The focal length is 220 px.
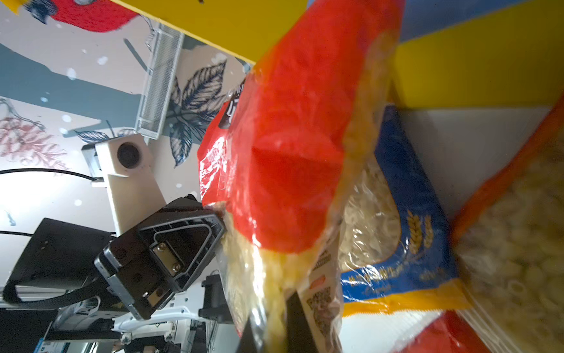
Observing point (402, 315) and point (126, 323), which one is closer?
point (402, 315)

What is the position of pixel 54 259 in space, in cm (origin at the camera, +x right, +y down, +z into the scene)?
(-20.9, 7.1, 19.8)

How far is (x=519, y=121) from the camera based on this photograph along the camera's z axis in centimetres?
19.0

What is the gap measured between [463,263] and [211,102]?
2.130 feet

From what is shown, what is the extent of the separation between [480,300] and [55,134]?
829mm

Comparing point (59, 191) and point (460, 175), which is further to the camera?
point (59, 191)

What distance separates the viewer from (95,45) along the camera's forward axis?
0.520 m

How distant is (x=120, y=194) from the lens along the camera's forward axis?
0.190 meters

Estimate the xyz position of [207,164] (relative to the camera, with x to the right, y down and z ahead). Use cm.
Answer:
(-6.5, -1.0, 18.7)

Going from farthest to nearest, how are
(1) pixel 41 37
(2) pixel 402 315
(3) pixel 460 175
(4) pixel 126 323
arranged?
(1) pixel 41 37 > (4) pixel 126 323 > (2) pixel 402 315 > (3) pixel 460 175

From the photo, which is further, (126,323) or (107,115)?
(107,115)

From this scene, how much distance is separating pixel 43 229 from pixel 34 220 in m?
0.565

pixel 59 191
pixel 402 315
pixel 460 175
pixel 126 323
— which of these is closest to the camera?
pixel 460 175

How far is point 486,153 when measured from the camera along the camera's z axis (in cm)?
20.5

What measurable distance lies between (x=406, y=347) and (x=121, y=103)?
738mm

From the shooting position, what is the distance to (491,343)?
16.1cm

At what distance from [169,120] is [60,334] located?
477 millimetres

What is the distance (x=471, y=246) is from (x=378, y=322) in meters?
0.145

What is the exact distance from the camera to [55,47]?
0.495m

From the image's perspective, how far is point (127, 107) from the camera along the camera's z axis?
57.5 cm

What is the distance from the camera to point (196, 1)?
24.5 centimetres

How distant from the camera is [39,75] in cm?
49.7

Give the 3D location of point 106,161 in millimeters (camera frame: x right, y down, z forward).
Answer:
(-149, -12, 181)
